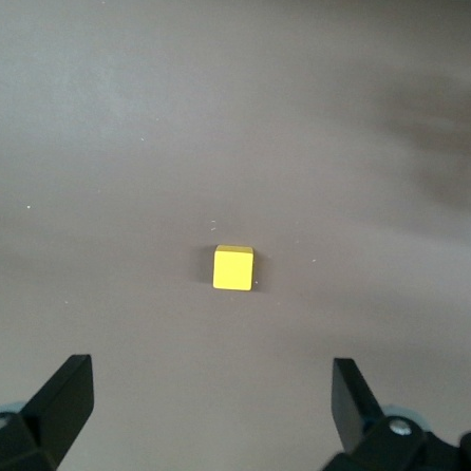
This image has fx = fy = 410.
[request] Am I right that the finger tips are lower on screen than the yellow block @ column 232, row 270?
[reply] Yes.
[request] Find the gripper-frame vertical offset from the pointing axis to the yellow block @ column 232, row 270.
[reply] Down 50 millimeters.
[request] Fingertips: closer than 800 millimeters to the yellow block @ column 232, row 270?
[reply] Yes.
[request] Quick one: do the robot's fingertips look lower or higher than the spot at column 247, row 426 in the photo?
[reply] Higher.
